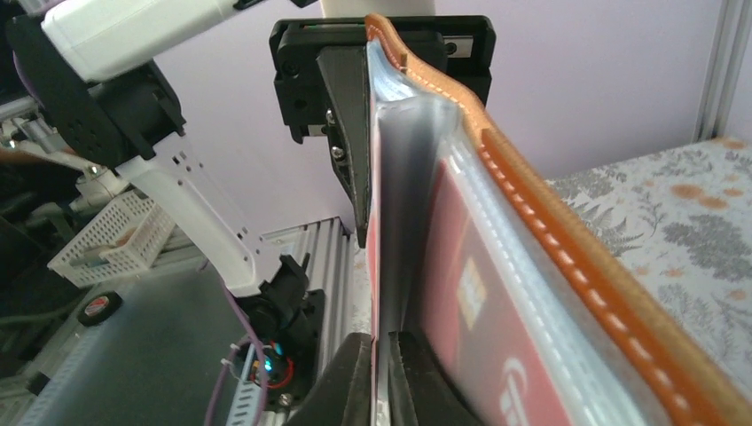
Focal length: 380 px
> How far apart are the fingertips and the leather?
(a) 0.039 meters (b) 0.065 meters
(b)
